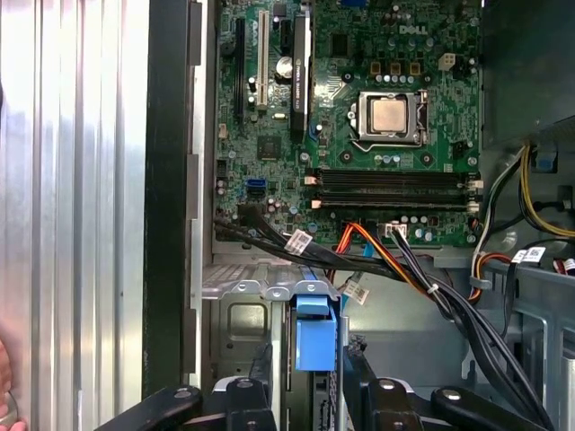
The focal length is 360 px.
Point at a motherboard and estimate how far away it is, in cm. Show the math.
Pixel: (270, 152)
Edge pixels: (217, 123), (479, 123)
Apparent size = 479 − 217 = 262 px
Physical size ≈ 24.5 cm
Depth = focal length × physical size / apparent size = 360 × 24.5 / 262 = 33.7 cm
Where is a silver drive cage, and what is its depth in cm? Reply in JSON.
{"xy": [241, 293], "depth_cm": 18.5}
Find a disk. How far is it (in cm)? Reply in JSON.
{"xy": [314, 328], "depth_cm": 18.6}
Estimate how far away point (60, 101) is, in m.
0.338
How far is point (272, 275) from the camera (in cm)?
23.5
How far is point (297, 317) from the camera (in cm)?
18.6
